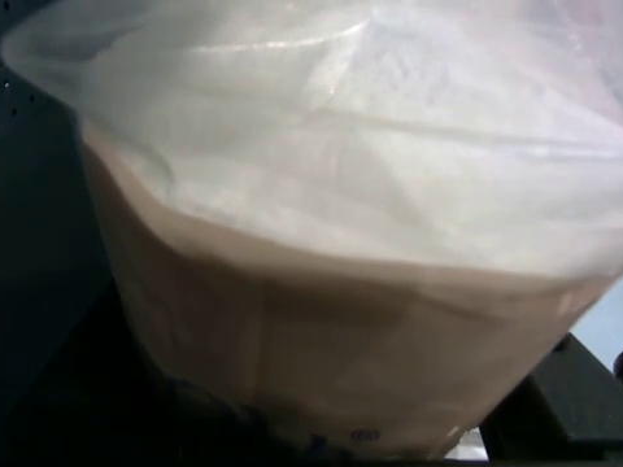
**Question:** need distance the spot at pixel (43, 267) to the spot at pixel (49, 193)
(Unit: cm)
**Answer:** It comes to 6.8cm.

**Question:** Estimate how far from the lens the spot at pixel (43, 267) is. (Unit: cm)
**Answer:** Depth: 26.2cm.

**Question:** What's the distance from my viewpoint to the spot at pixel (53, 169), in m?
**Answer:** 0.318m from the camera.

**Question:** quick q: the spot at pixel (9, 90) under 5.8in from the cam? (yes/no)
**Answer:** no

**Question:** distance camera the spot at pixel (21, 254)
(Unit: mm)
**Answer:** Roughly 263mm from the viewpoint.

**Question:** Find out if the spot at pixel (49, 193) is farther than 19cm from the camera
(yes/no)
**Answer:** yes

